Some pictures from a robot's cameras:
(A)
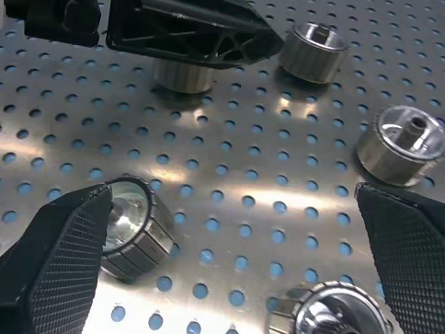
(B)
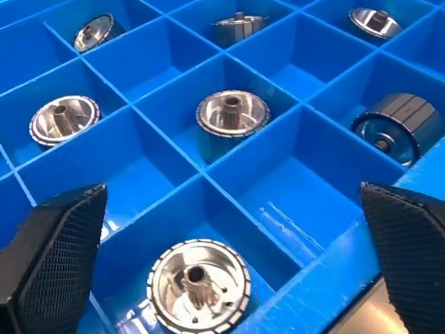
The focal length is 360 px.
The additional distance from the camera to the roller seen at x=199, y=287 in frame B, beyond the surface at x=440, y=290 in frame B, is 4.7 centimetres.
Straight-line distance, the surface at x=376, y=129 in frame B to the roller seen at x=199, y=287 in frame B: 10.6 centimetres.
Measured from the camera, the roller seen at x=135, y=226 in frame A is 13.4 centimetres away.
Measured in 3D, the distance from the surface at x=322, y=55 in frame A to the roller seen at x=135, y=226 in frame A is 15.1 centimetres.
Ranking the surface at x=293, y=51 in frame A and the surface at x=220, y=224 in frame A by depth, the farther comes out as the surface at x=293, y=51 in frame A.
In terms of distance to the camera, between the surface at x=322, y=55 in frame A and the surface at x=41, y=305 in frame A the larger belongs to the surface at x=322, y=55 in frame A.
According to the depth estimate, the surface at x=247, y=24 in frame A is 15.3 centimetres from the camera.
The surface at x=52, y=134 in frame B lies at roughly 16.8 centimetres from the camera.
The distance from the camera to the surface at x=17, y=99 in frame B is 16.8 centimetres.
